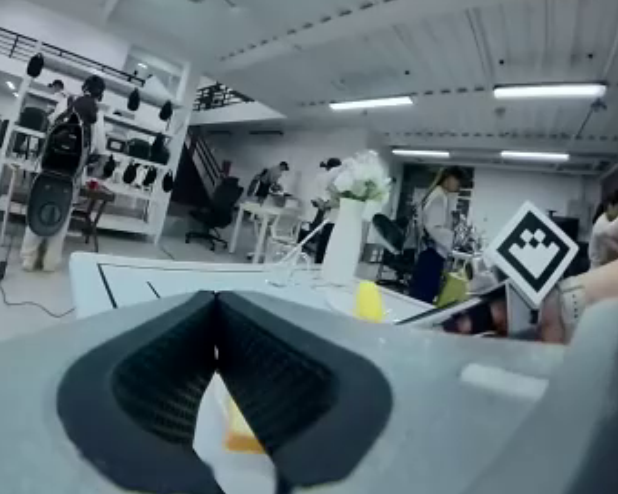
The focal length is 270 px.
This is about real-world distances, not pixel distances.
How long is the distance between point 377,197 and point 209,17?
314.3 cm

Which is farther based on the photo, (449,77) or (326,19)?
(449,77)

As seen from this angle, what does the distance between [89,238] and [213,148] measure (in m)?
3.377

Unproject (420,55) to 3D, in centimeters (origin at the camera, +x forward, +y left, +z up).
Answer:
(276.8, -146.3, 207.3)

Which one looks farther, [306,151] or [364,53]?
[306,151]

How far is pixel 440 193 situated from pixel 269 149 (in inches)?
143.98

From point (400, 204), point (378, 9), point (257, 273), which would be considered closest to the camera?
point (257, 273)

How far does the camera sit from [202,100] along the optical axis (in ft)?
14.599

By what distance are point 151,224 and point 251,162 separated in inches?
102.43

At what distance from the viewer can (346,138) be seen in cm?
532.4

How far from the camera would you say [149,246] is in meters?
3.092

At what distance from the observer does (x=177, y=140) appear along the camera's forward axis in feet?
10.771

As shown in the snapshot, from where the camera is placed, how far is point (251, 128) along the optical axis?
517.6 centimetres

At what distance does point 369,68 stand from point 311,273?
345.3 centimetres

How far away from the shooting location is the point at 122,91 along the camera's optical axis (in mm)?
2326

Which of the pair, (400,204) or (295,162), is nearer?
(295,162)

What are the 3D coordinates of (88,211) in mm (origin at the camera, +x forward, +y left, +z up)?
(2011, 2011, 210)

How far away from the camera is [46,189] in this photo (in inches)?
52.55

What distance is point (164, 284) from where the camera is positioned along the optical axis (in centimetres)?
44.7

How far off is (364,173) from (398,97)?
3.229 meters

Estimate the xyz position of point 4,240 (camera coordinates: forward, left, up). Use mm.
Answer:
(1539, 2624, -183)

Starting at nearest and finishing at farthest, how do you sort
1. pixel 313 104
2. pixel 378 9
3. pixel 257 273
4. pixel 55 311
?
1. pixel 257 273
2. pixel 55 311
3. pixel 378 9
4. pixel 313 104

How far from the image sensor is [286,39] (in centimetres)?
268.4
